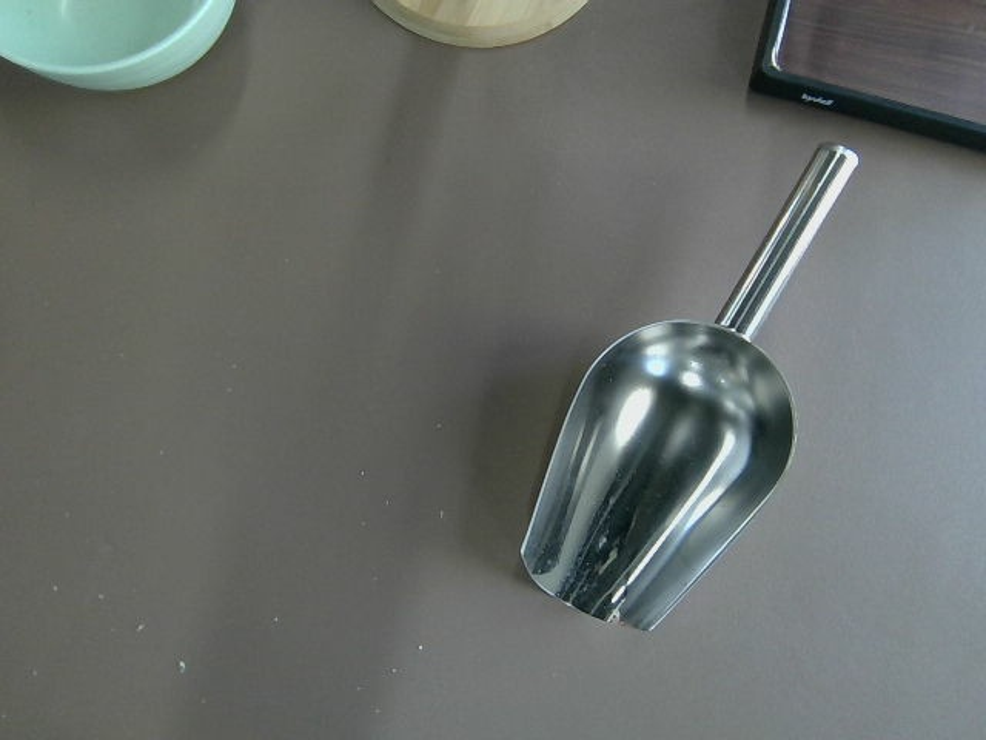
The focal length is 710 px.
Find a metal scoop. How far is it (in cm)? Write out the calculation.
Pixel: (675, 446)
Endpoints: (637, 330), (794, 434)
Size in the image = √((794 − 637)² + (434 − 330)²) = 188 px
Physical size ≈ 8.1 cm
Depth = focal length × physical size ÷ size in the image = 710 × 8.1 ÷ 188 = 30.6 cm
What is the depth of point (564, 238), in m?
0.359
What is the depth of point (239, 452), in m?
0.346
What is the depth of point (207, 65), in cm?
36.7
